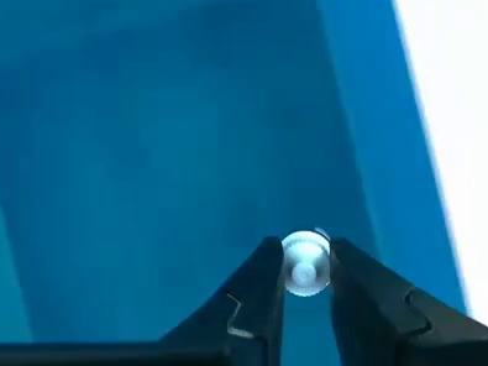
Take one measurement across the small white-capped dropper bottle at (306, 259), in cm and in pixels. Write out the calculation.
Physical size: about 1.6 cm
Opposite edges: (306, 231), (306, 296)
Size in pixels = 296 - 231 = 65 px
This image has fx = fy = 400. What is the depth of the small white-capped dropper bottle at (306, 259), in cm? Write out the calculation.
Distance from the camera = focal length * physical size / size in pixels = 400 * 1.6 / 65 = 9.8 cm
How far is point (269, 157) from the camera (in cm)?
17.8
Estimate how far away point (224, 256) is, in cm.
18.1
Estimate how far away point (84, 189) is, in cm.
18.3
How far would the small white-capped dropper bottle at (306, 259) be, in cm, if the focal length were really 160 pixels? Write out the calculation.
Distance from the camera = focal length * physical size / size in pixels = 160 * 1.6 / 65 = 3.9 cm
